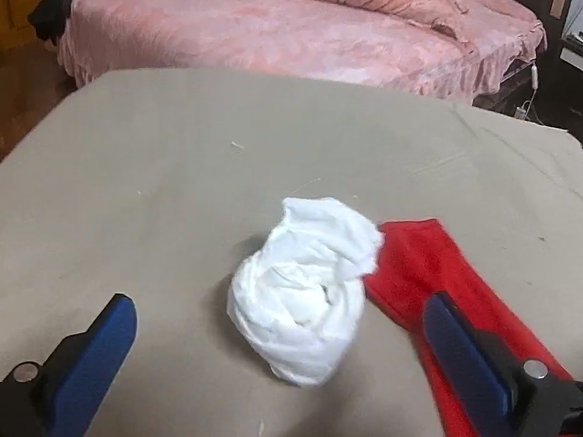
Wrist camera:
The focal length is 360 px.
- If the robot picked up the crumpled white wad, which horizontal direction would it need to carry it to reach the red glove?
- right
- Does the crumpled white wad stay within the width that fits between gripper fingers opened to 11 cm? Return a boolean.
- true
